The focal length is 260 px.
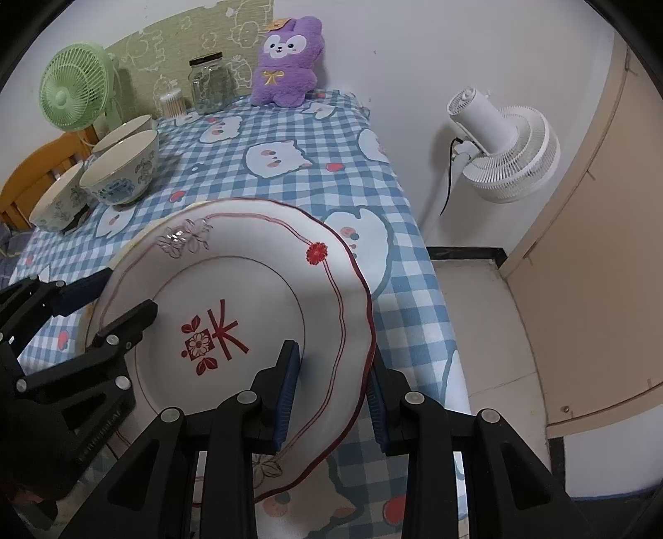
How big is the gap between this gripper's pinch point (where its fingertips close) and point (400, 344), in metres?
0.065

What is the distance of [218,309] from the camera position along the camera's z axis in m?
0.146

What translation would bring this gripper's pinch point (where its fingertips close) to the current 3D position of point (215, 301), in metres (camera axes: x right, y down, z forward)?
(-0.072, -0.026, 0.019)

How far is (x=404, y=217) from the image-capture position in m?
0.239

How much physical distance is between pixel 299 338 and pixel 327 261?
0.142 feet

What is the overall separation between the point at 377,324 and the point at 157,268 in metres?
0.160

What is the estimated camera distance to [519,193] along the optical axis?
404mm

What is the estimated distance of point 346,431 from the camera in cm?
8.7

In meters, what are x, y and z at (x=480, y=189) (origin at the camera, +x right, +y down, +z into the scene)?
(0.347, -0.220, 0.483)

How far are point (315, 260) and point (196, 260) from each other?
84mm

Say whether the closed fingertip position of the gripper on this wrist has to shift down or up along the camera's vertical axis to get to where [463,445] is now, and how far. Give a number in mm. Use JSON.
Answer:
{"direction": "down", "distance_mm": 17}

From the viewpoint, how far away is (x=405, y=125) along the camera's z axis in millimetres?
572

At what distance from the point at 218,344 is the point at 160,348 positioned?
0.146ft

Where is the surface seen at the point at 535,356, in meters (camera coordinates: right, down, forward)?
(0.954, 0.332, 0.866)

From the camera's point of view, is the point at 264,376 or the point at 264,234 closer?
the point at 264,376

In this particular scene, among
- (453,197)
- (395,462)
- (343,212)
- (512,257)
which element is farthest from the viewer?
(512,257)

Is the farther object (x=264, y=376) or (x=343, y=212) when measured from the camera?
(x=343, y=212)

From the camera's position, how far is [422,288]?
0.646 ft

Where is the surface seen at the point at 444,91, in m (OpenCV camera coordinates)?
(0.299, -0.506, 0.473)

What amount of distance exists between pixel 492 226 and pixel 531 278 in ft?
1.020

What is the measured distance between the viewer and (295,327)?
136 mm

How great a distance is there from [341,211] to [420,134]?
55.9cm

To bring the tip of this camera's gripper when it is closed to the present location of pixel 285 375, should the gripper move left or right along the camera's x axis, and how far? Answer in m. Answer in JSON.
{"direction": "left", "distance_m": 0.018}

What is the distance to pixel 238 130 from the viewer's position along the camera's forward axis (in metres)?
0.352

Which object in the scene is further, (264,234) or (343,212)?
(343,212)

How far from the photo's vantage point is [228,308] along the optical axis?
0.146m

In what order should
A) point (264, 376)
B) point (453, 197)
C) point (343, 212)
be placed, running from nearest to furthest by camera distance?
point (264, 376) → point (343, 212) → point (453, 197)
